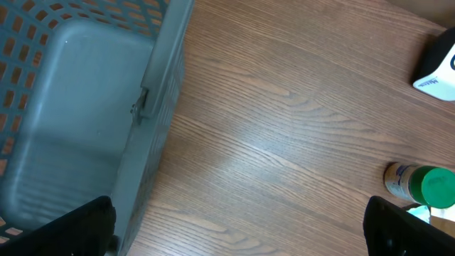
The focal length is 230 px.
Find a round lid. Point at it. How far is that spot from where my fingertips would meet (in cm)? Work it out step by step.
Where the fingertips would meet: pixel (226, 210), depth ≈ 9.5 cm
Round lid: pixel (436, 185), depth ≈ 36.6 cm
Forward = object depth - fingertip depth = 36.6 - 9.5 = 27.1 cm
Right of the fingertips ≈ 33.4 cm
Down from the fingertips ≈ 5.8 cm
Distance = sqrt(forward^2 + right^2 + down^2) = sqrt(27.1^2 + 33.4^2 + 5.8^2) = 43.4 cm
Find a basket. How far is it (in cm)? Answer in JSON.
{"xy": [92, 65], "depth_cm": 40.6}
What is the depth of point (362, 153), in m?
0.45
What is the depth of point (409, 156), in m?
0.45
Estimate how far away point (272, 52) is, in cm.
44.6
